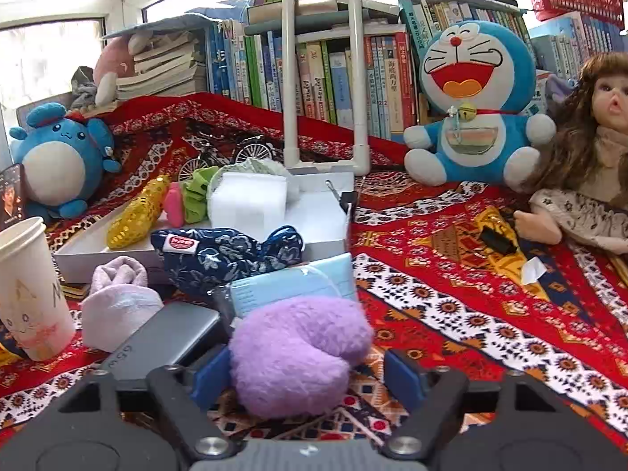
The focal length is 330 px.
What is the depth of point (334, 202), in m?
0.380
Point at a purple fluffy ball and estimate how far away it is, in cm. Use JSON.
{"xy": [295, 349], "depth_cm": 12.2}
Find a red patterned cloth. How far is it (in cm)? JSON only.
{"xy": [441, 299], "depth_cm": 21.3}
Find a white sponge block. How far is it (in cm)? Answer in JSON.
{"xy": [248, 203], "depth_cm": 27.8}
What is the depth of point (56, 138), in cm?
45.6
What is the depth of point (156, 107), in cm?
49.3
